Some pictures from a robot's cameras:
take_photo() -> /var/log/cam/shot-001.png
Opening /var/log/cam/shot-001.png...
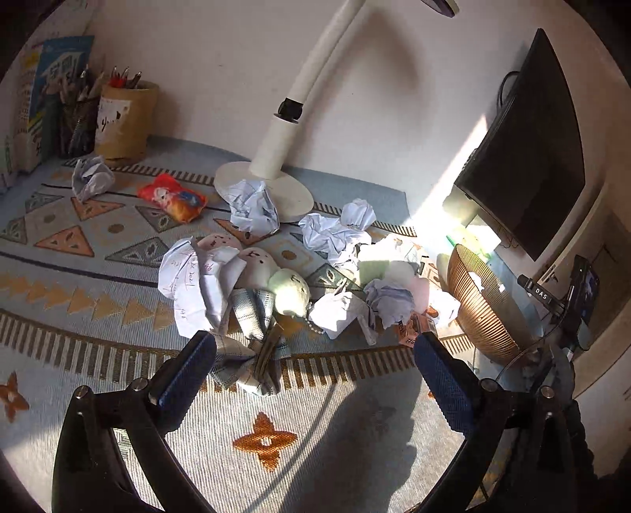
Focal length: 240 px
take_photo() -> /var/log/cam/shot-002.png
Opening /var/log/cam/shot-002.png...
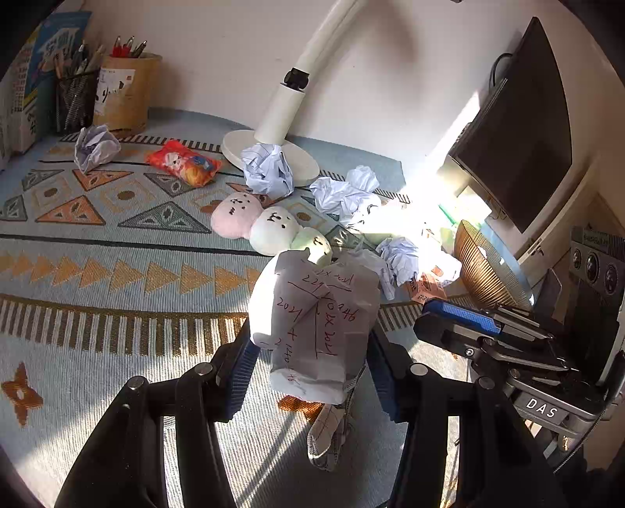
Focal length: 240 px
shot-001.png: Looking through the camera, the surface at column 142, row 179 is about 253 mm away.
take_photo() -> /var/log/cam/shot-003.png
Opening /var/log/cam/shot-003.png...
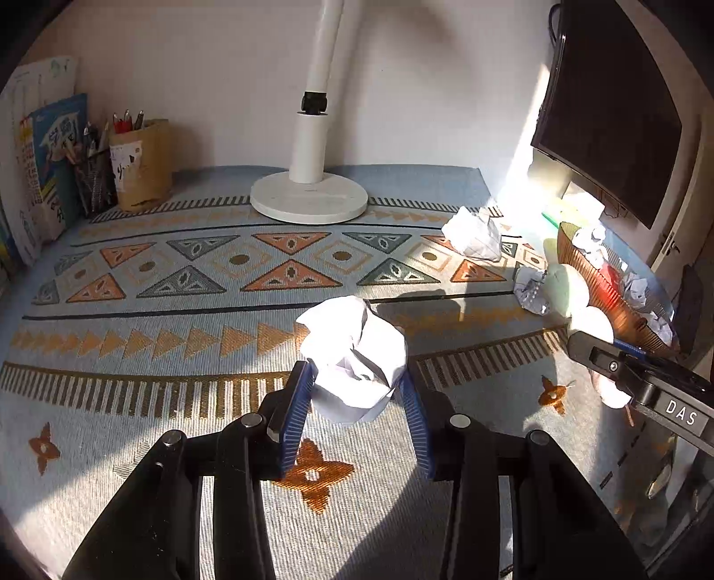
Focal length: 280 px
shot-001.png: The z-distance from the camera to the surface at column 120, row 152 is 234 mm.
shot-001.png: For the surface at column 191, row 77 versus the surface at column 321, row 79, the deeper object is the surface at column 321, row 79.
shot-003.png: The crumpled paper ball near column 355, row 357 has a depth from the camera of 98 mm.
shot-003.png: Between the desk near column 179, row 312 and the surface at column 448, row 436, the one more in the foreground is the surface at column 448, row 436.
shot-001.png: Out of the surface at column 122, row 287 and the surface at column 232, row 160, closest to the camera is the surface at column 122, row 287.
